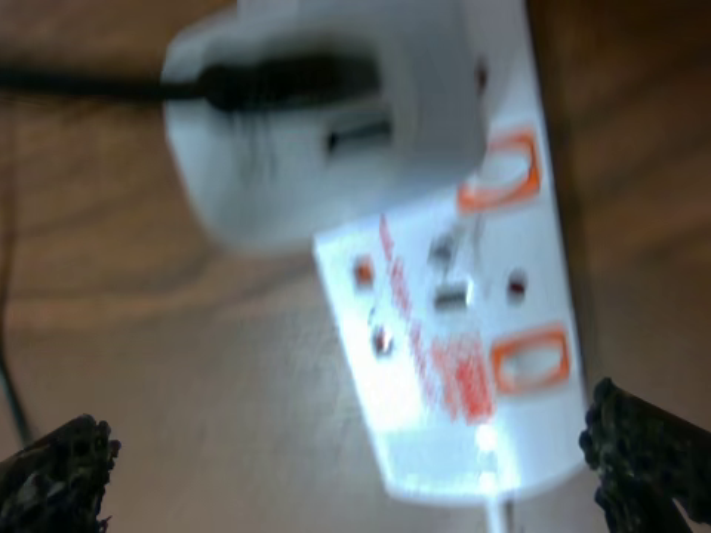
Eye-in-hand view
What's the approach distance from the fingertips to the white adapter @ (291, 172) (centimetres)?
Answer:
2.3 cm
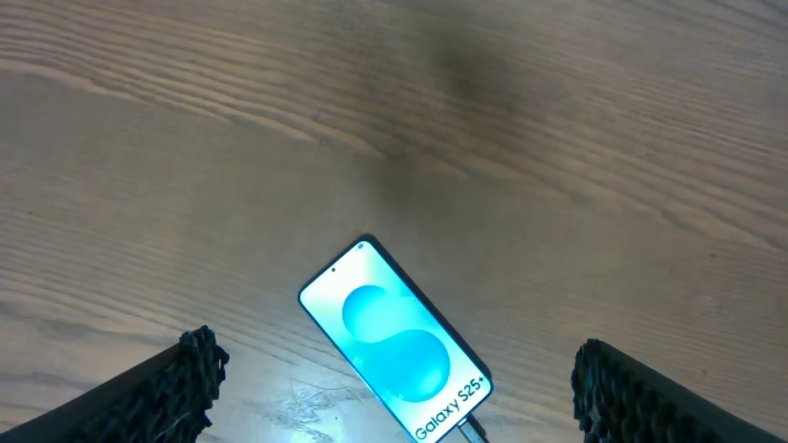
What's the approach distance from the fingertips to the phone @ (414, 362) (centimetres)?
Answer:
15.8 cm
